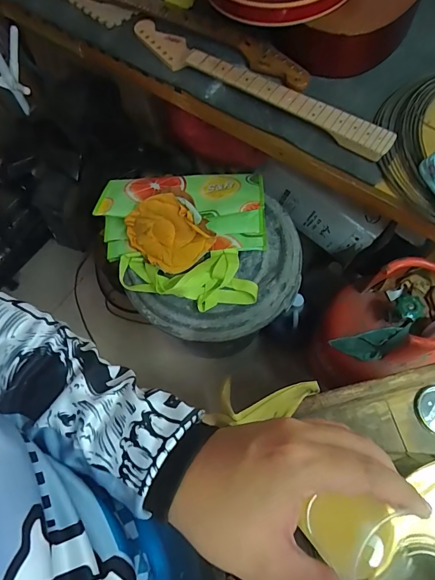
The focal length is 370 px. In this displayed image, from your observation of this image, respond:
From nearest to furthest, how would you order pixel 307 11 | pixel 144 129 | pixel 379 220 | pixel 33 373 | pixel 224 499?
pixel 224 499 → pixel 33 373 → pixel 307 11 → pixel 379 220 → pixel 144 129

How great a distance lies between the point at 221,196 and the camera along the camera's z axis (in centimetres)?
87.0

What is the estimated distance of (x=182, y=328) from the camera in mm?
845

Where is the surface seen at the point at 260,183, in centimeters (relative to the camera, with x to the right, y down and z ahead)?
(10.1, -24.8, 87.4)

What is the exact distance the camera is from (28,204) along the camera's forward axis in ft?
4.025

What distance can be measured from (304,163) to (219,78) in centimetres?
25.3

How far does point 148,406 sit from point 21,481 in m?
0.082

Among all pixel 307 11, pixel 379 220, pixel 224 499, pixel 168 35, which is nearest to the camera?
pixel 224 499

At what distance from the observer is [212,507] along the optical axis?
0.662ft

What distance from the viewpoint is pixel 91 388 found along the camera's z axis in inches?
9.62

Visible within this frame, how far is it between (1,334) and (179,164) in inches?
41.43

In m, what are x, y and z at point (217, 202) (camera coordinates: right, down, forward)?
(0.001, -0.202, 0.862)

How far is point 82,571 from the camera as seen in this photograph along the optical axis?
19.8 cm

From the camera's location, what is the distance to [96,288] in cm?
143.1

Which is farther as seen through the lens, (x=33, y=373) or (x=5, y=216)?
(x=5, y=216)

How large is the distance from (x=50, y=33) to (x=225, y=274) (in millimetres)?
813

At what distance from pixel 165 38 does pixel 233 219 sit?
439 millimetres

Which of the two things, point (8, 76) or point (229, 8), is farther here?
point (8, 76)

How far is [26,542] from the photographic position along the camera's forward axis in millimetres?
167

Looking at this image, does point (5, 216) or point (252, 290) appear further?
point (5, 216)

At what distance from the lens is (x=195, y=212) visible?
78.6 cm

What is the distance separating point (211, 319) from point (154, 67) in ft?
1.956

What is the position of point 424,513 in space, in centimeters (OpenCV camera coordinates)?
(11.2, 12.1, 20.2)
